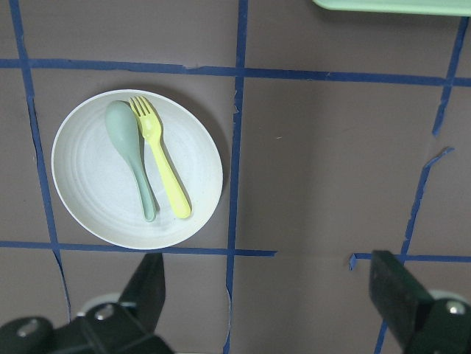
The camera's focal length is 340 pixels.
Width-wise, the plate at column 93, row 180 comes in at 19.6 centimetres.
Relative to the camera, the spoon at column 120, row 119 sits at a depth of 38.4 centimetres.
